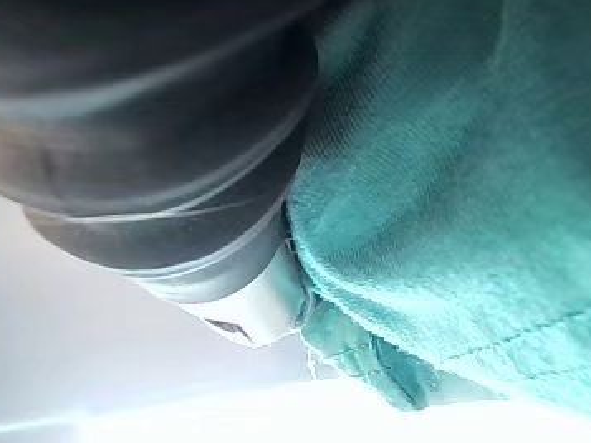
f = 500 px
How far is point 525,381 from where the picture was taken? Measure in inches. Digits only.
2.9
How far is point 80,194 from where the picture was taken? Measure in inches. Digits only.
2.6
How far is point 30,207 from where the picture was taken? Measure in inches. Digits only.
2.8
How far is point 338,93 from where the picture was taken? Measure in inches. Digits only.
2.8
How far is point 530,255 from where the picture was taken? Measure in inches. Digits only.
2.6
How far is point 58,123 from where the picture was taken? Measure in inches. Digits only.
2.4
